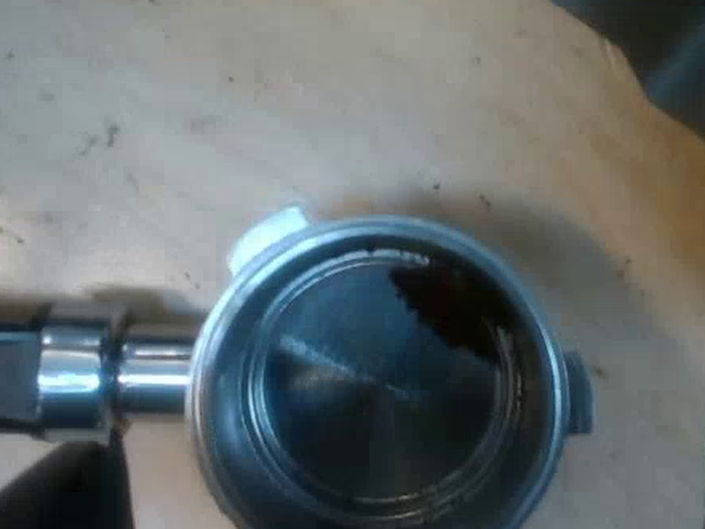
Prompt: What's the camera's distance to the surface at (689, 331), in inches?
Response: ~7.2 in

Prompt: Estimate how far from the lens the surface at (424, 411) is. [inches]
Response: ~6.7 in

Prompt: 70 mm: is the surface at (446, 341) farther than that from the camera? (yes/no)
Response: yes

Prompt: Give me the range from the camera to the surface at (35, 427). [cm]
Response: ~17.6 cm

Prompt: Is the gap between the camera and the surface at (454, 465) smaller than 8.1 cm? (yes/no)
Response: no

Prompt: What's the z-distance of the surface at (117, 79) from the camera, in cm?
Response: ~19.5 cm

